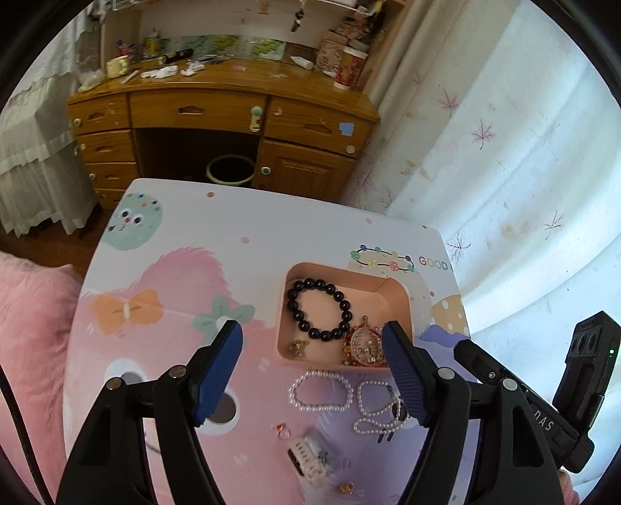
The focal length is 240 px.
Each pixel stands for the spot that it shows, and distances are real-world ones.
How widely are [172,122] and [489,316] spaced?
3.267ft

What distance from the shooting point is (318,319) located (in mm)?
315

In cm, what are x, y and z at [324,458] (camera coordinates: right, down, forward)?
(1.9, 23.6, 22.0)

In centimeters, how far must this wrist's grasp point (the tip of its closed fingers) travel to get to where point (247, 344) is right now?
17.4

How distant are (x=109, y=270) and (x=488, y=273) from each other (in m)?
0.631

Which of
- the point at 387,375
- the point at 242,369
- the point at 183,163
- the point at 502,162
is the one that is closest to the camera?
the point at 242,369

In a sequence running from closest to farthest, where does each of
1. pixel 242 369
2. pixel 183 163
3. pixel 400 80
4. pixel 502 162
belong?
1. pixel 242 369
2. pixel 502 162
3. pixel 400 80
4. pixel 183 163

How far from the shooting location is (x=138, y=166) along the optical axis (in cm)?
72.0

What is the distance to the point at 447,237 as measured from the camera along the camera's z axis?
48.1cm

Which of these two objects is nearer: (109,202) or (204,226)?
(204,226)

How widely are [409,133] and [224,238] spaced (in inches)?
20.15

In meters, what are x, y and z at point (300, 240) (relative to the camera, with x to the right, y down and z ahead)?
(-0.014, -0.037, 0.378)

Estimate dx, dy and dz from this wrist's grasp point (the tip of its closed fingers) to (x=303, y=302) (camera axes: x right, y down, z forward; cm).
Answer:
(-0.8, 1.7, 19.2)

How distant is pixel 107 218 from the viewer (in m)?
0.917

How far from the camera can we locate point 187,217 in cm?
34.0

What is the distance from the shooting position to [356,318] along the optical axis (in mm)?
331

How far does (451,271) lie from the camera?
1.472 feet

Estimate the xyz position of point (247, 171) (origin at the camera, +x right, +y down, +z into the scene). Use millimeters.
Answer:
(-300, -446, 1067)

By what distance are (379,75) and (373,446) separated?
1023 millimetres

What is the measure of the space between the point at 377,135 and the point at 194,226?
632 mm

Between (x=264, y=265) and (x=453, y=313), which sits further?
(x=453, y=313)

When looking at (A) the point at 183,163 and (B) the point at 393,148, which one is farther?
(A) the point at 183,163

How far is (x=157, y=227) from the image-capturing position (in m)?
0.316

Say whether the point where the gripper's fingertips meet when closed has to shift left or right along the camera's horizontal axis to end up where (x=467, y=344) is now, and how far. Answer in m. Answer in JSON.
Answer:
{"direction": "right", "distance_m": 0.119}

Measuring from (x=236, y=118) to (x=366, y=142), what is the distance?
43.1 cm

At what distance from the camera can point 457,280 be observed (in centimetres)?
44.1

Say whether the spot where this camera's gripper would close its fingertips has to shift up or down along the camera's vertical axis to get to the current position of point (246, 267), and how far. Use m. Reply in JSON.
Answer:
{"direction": "up", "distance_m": 0.030}
